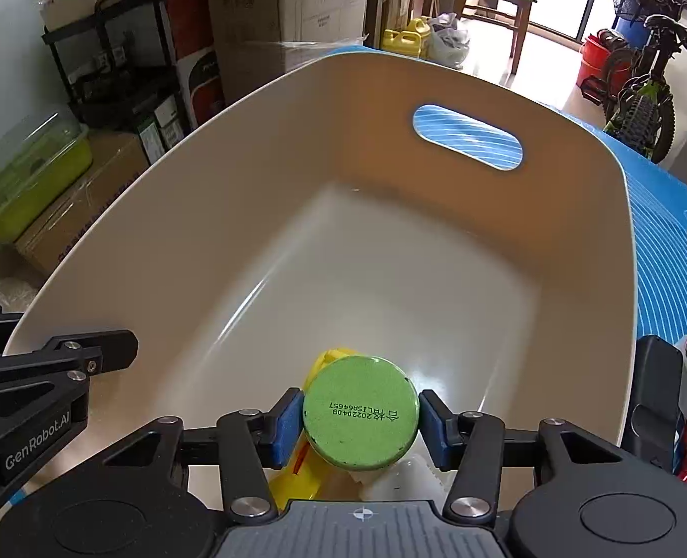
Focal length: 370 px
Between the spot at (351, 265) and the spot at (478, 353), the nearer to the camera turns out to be the spot at (478, 353).
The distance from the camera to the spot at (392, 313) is 24.2 cm.
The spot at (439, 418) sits 10.2 cm from the camera.
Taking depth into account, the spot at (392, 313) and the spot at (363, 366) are 11.5 cm apart.
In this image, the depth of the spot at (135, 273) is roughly 15.6 cm.
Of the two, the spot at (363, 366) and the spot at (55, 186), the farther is the spot at (55, 186).
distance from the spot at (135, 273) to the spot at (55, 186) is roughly 76.7 cm
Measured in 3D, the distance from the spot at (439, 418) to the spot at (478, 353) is 13.6 cm.
